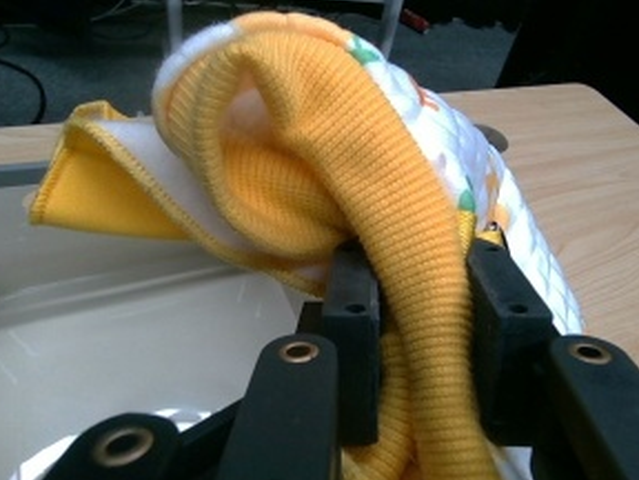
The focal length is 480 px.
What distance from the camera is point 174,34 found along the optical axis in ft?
4.948

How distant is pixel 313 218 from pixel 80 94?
1.572 meters

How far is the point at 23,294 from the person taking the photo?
0.946 feet

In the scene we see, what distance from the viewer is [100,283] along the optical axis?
303 mm

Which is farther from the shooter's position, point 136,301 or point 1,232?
point 136,301

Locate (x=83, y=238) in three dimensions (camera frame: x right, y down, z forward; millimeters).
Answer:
(-132, -1, 285)

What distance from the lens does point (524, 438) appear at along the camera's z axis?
0.076 m

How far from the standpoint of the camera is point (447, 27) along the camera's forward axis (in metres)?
2.281

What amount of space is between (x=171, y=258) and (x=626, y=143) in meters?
0.531

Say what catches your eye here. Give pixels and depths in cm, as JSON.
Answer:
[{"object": "yellow-trimmed cloth", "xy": [342, 172], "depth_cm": 8.9}]

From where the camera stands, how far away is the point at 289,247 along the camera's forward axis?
0.106 meters

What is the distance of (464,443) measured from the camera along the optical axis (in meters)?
0.077

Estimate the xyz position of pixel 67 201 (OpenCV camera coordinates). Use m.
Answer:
(-0.062, -0.010, 0.126)

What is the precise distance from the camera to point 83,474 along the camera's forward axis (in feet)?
0.180

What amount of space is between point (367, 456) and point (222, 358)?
8.51 inches

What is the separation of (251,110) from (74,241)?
0.227 meters

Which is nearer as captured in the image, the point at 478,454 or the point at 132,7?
the point at 478,454

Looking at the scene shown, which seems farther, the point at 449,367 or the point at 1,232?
the point at 1,232
